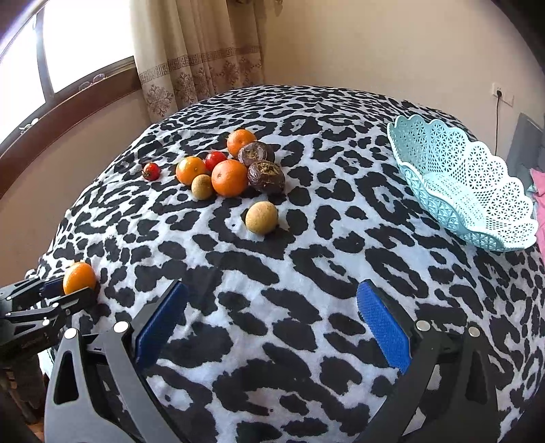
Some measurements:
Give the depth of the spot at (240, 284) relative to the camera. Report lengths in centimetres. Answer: about 14.8 cm
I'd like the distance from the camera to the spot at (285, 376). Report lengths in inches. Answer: about 4.0 in
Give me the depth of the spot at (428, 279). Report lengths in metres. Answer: about 0.128 m
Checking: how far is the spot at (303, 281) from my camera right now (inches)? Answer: about 5.7 in
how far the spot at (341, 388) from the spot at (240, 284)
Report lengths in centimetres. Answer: about 10.2 cm
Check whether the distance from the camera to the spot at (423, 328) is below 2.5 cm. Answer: no
